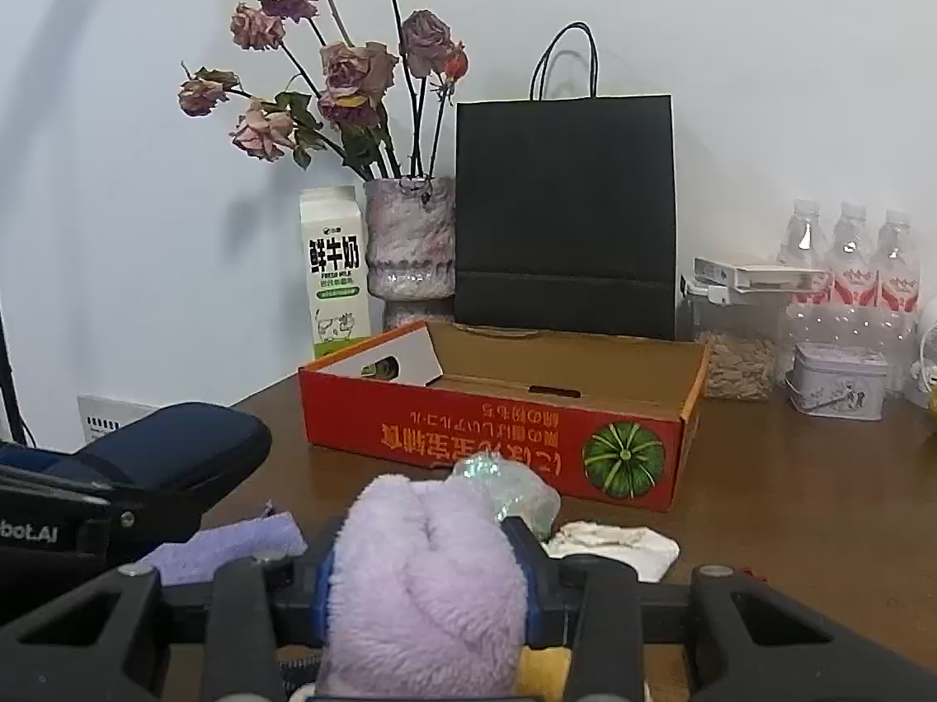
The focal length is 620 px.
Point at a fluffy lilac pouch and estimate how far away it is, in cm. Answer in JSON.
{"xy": [426, 593], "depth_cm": 9.5}
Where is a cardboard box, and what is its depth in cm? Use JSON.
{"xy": [600, 415], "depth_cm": 39.9}
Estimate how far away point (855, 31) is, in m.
0.502
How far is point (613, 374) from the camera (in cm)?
61.2
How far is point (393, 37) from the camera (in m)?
0.747
